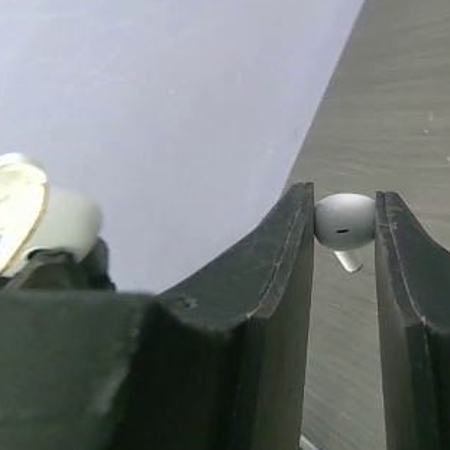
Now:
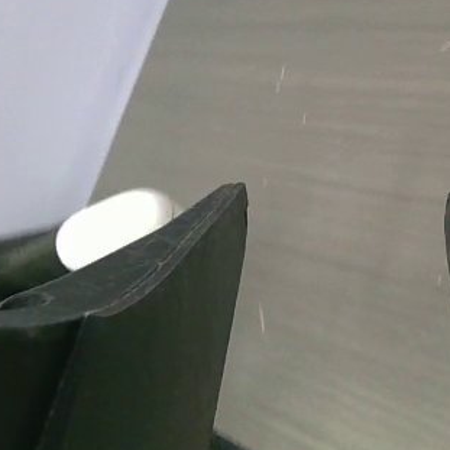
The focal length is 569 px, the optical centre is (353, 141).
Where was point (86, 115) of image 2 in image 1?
[264, 167]
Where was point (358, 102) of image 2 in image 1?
out of view
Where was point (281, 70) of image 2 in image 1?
[430, 114]
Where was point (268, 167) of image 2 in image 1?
[412, 207]
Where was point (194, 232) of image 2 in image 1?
on the gripper
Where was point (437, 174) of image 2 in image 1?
out of view
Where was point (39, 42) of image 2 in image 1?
[229, 103]
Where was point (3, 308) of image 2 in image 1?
on the gripper
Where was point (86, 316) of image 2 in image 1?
on the gripper
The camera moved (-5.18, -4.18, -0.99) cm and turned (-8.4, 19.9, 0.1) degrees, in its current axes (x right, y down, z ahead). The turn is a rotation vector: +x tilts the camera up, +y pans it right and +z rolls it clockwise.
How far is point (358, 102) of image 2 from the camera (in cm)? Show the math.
In image 1: out of view, so can't triangulate
Depth ≈ 52.2 cm
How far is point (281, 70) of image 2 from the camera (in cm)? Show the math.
In image 1: (430, 114)
Lens distortion: small
Corrected for the turn = (430, 114) rotated by (8.4, -19.9, -0.1) degrees = (229, 27)
Shift in x = 229 - 281 = -52 px
Pixels from centre = 229 - 353 = -124 px
Depth = (focal length · move right - pixels from centre · move ahead) / shift = (569 · (-5.18) - (-124) · (-0.99)) / (-52) = (-2947.42 - 122.76) / (-52) = -3070.18 / (-52) = 59.0 cm
